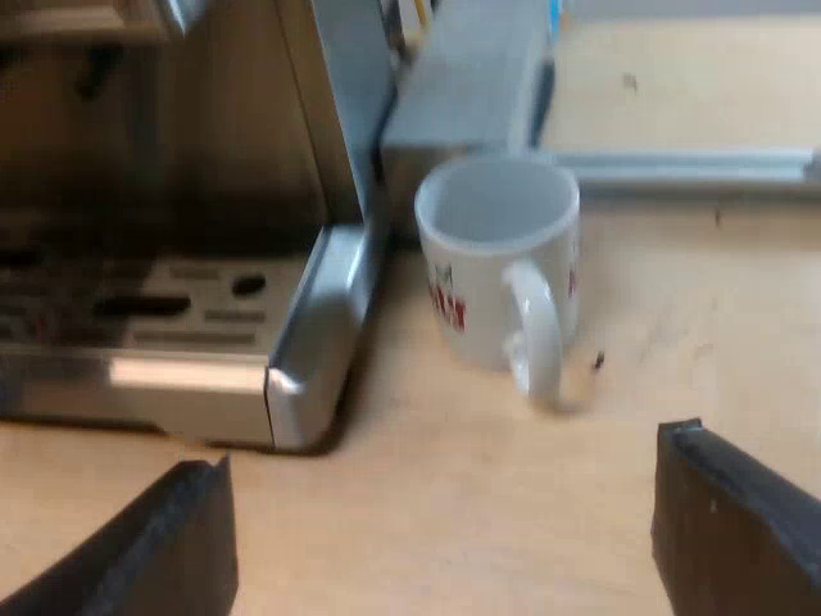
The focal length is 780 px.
Q1. Before the grasp: does the white mug fit within a 4 cm grip aperture? (yes/no)
A1. No.

Q2. If I'm looking through this camera, how far away is the white mug (centimeters)?
A2. 42.9 cm.

Q3. How much does the white mug measure along its longest side (centimeters)?
A3. 11.3 cm.

